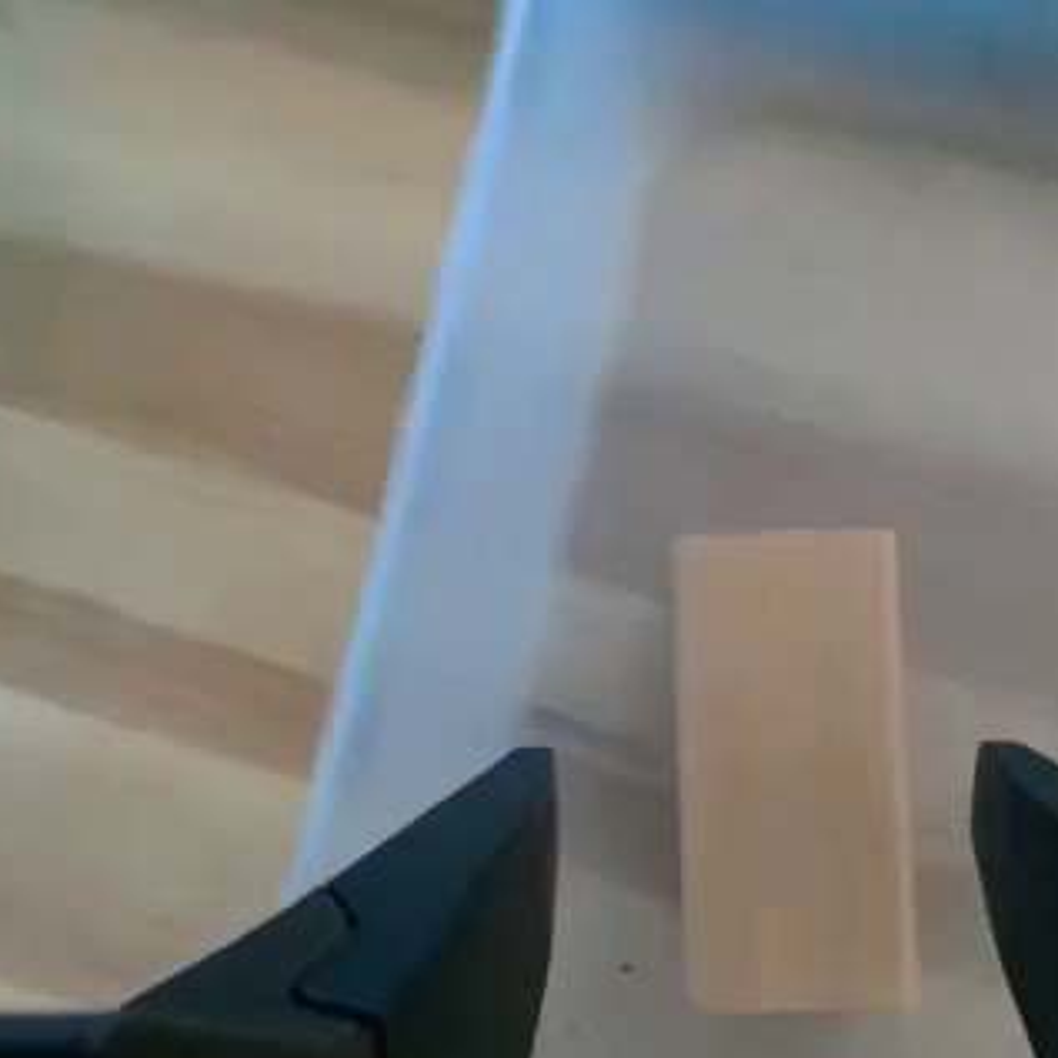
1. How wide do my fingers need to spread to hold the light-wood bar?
Roughly 30 millimetres.
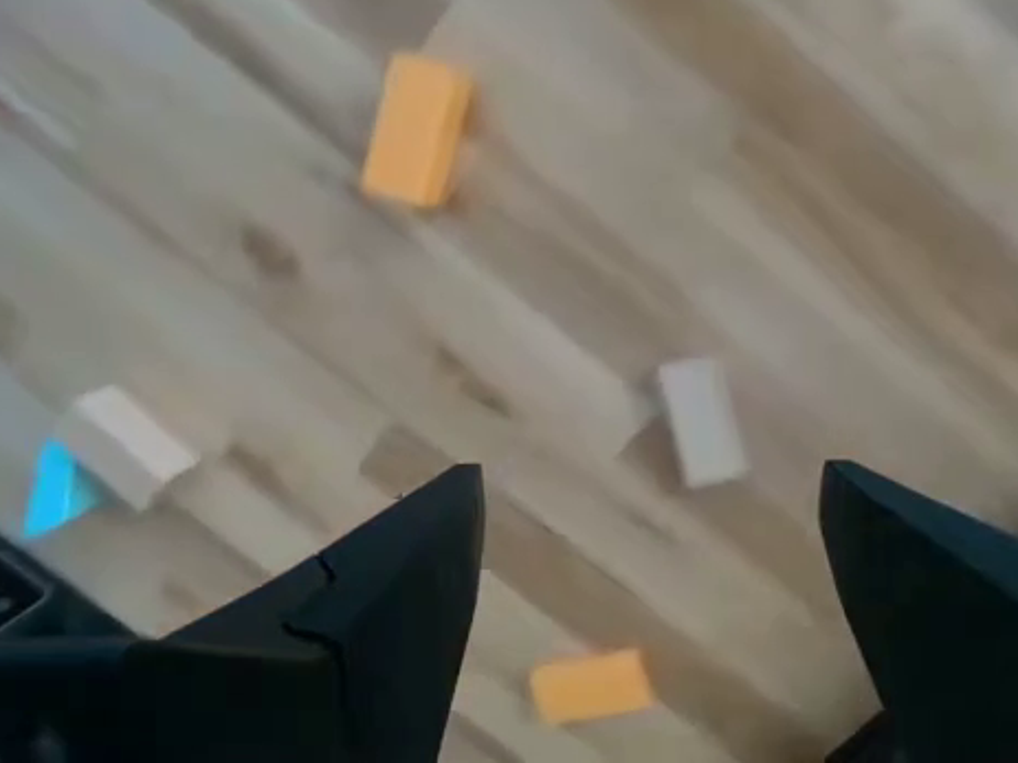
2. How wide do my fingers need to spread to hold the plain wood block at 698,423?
Roughly 31 millimetres.
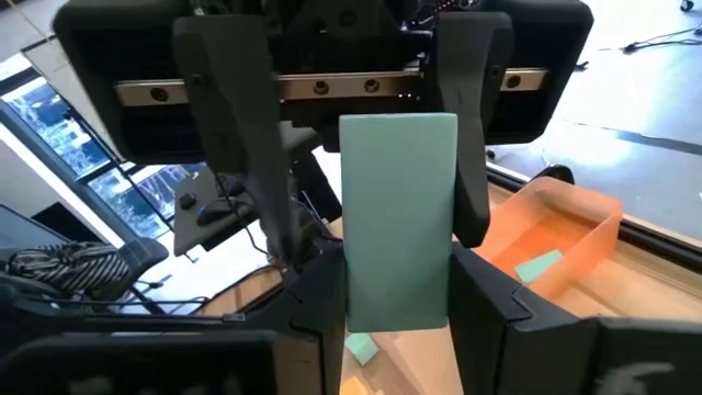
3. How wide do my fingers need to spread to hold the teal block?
Roughly 29 millimetres.
